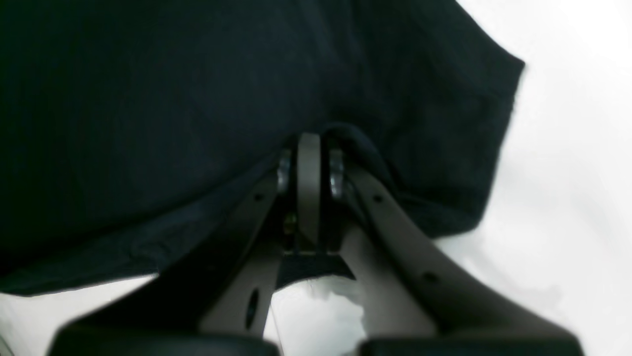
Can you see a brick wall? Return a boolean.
false
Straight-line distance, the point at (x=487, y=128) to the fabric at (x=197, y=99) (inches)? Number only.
6
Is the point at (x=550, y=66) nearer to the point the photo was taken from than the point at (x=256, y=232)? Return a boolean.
false
